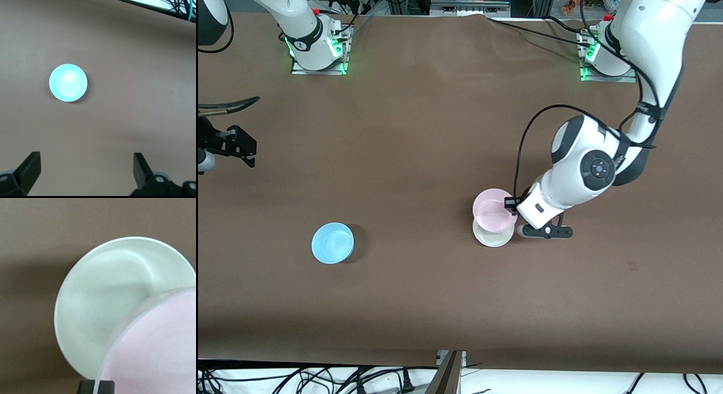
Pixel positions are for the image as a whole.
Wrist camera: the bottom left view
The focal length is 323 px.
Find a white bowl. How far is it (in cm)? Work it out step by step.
Location: (110, 299)
Opposite edges: (59, 345), (168, 244)
Span in the image = √((168 − 59)² + (345 − 244)²) = 149 px
Actual span ≈ 12.2 cm
Depth = focal length × actual span ÷ span in the image = 323 × 12.2 ÷ 149 = 26.4 cm
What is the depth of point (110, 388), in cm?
15.3
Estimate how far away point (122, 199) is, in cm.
28.0
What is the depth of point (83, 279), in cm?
27.2
